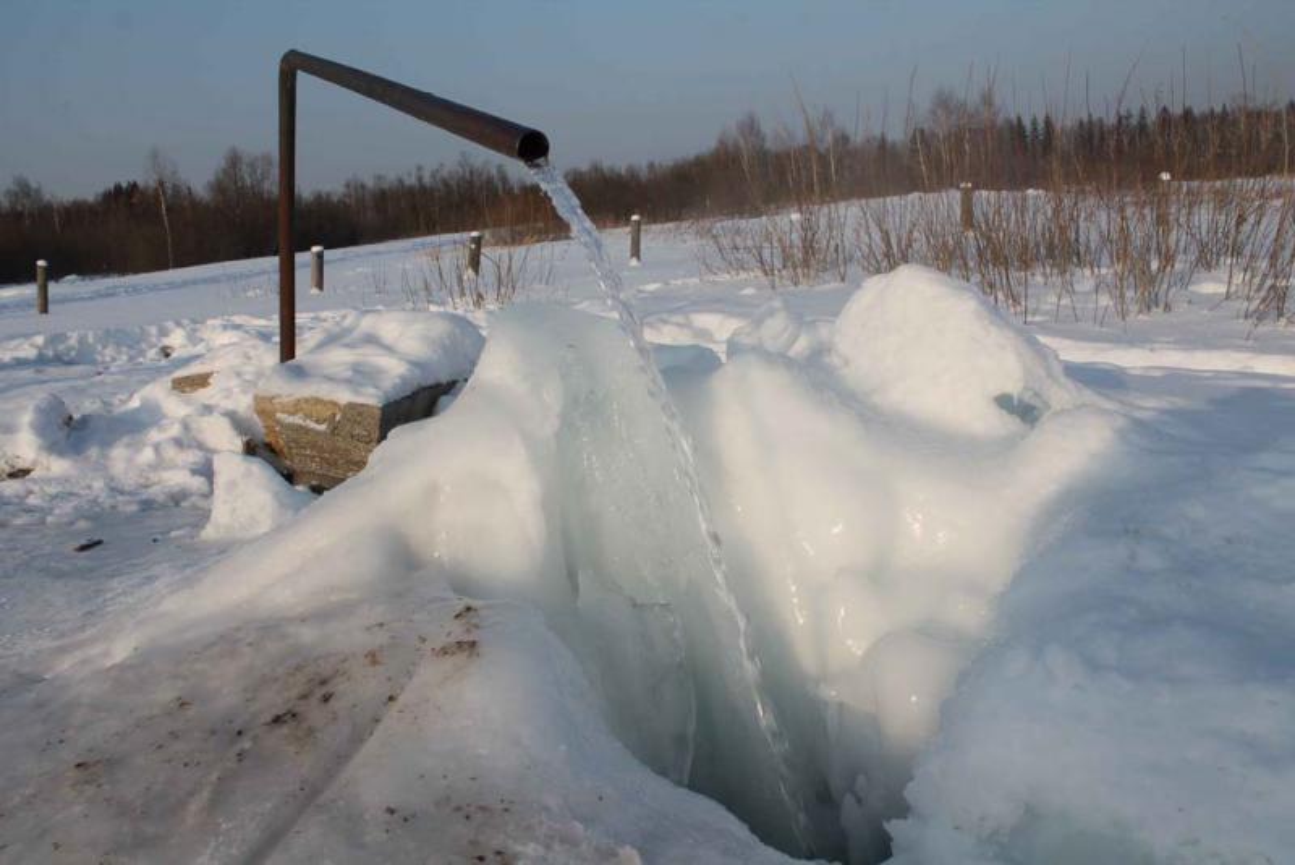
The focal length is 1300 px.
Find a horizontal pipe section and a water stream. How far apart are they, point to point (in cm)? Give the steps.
Horizontal pipe section: at (426, 109), depth ≈ 384.4 cm
Water stream: at (711, 538), depth ≈ 345.6 cm
Gap in the image plane ≈ 148.8 cm
Depth gap = 384.4 - 345.6 = 38.8 cm
Distance = √(gap in the image plane² + depth gap²) = √(148.8² + 38.8²) = 153.8 cm
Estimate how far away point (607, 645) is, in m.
3.344
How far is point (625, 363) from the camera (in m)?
3.750
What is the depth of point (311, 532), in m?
3.499
